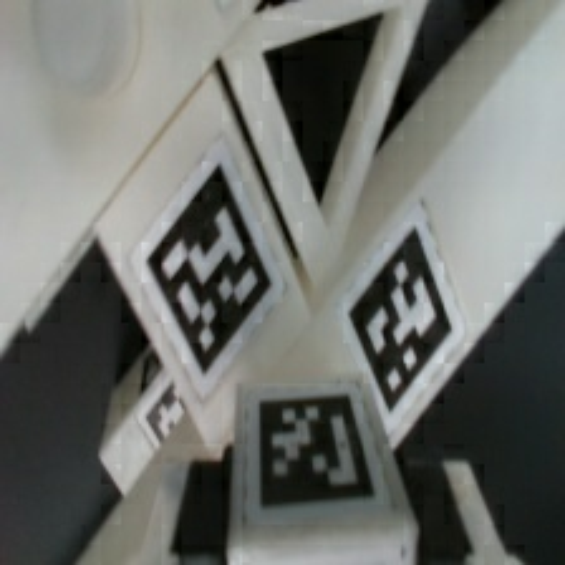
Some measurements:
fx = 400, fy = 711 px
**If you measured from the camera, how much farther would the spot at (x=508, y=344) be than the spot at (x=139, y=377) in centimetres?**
4.1 cm

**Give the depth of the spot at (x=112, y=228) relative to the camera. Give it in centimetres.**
8.7 cm

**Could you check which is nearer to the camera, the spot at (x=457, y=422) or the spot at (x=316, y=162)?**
the spot at (x=316, y=162)

